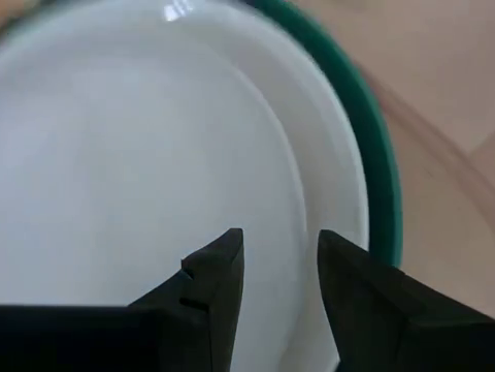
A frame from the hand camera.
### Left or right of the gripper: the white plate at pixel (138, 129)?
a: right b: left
b

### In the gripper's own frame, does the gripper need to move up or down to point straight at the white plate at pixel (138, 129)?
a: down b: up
b

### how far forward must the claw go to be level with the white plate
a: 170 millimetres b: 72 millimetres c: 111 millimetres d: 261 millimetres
b

